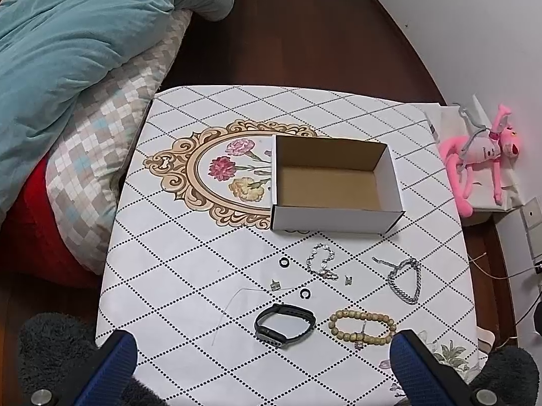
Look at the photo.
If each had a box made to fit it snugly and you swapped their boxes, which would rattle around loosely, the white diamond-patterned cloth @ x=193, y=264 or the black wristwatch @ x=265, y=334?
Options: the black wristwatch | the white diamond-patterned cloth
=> the black wristwatch
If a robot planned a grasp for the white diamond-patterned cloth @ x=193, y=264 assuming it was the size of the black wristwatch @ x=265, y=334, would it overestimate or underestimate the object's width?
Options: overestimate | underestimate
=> underestimate
